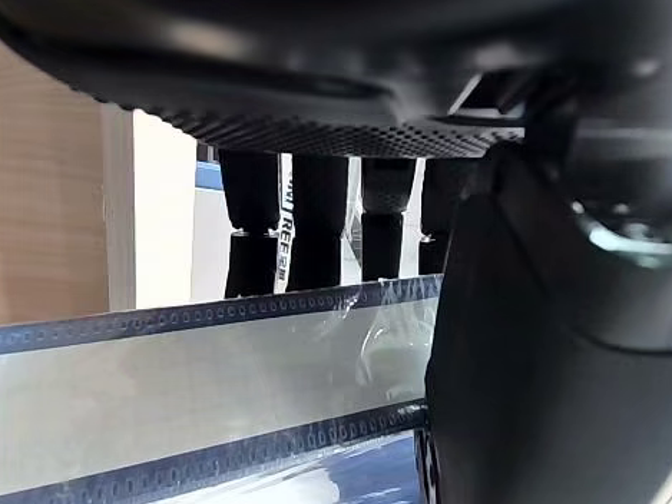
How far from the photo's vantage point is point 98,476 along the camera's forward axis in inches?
2.86

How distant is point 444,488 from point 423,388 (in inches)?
0.69

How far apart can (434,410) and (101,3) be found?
7.1cm

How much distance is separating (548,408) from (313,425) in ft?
0.146

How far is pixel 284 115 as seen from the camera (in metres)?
0.061

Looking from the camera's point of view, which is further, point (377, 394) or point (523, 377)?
point (377, 394)

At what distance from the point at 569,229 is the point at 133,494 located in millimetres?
77

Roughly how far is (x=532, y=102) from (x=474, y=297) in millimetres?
26

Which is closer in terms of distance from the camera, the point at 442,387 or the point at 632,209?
the point at 632,209

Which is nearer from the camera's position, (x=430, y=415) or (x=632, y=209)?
(x=632, y=209)

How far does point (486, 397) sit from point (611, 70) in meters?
0.042

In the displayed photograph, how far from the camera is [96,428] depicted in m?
0.076

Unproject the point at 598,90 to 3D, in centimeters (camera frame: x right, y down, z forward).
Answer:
(2.8, -1.8, 4.5)

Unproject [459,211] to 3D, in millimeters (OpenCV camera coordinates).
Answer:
(18, -6, 62)

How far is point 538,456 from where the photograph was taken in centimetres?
5.2

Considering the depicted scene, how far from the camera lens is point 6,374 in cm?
7.8

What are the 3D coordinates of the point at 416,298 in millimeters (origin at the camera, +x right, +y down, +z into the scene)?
(18, 10, 92)

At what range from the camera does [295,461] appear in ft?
0.252

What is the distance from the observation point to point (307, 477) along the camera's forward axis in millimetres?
87

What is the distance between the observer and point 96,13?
45mm

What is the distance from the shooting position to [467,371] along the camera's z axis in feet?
0.197
